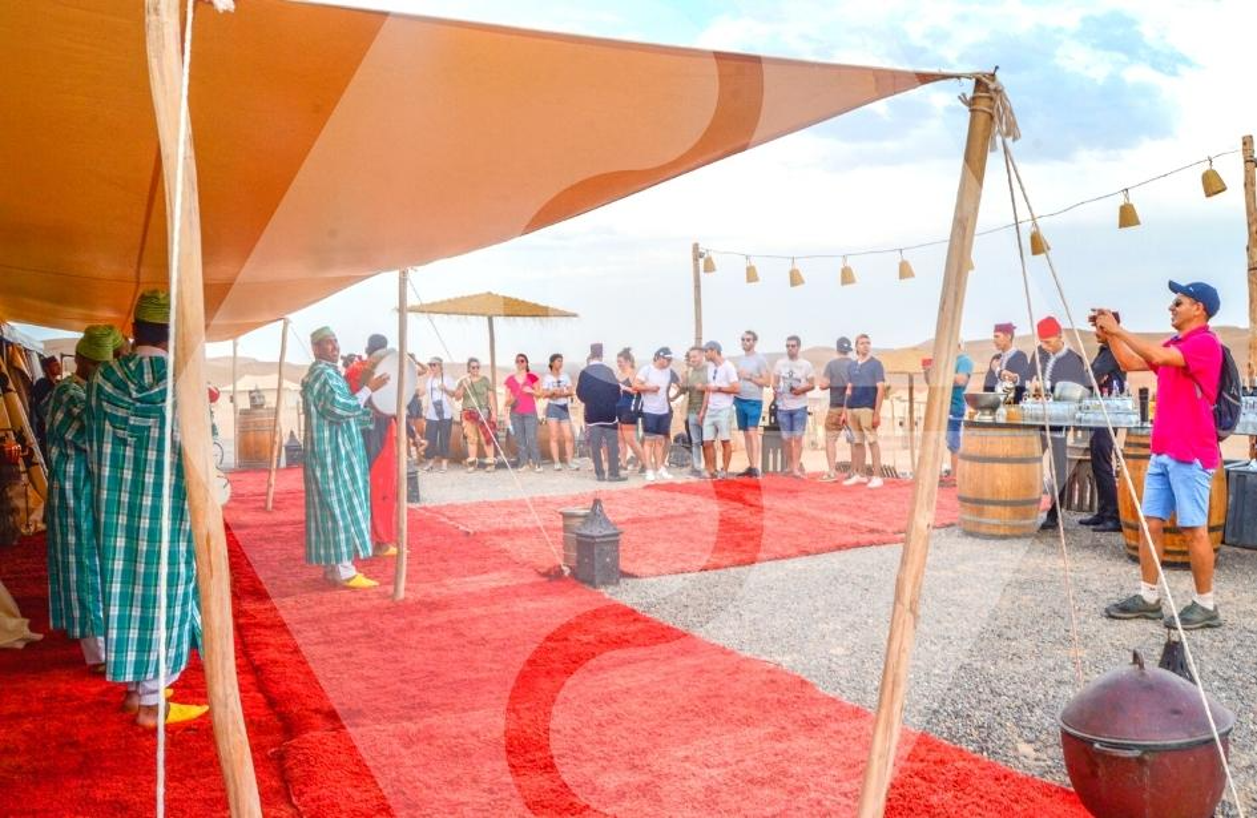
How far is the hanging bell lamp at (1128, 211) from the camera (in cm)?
870.3
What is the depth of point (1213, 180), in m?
8.297
